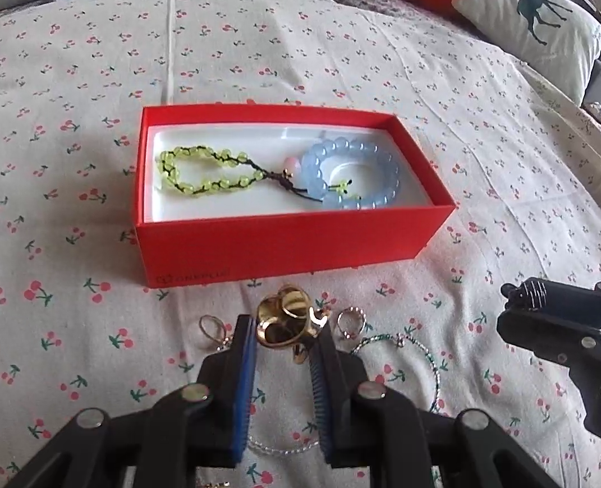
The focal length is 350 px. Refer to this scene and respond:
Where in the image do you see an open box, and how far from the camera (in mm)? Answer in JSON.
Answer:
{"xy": [289, 240], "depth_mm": 173}

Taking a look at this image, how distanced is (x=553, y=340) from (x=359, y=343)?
10.5 centimetres

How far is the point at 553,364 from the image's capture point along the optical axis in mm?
198

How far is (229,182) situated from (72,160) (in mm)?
132

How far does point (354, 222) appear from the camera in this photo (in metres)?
0.176

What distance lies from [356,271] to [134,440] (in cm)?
17.4

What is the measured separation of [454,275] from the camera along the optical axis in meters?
0.227

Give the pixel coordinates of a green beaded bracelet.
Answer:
(205, 171)

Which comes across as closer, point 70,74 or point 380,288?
point 380,288

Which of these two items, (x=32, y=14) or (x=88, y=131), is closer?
(x=88, y=131)

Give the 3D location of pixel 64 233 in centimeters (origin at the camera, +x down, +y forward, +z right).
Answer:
(-0.6, 17.3, -14.2)

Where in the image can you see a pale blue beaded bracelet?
(351,173)

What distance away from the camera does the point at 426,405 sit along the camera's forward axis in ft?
0.563

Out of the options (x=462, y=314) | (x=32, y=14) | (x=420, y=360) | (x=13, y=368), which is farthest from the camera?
(x=32, y=14)

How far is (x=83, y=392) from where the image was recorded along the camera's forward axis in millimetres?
130

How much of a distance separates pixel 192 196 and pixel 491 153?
33.6cm

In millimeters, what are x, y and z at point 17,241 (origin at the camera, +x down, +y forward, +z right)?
(-1, 160, -173)

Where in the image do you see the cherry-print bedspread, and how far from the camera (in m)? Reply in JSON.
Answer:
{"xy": [14, 235], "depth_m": 0.161}

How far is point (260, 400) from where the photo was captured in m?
0.158

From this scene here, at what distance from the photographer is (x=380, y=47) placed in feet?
1.335

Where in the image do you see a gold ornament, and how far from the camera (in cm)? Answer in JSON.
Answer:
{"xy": [287, 322], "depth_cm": 13.7}

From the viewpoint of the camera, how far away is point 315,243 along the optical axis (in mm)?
182
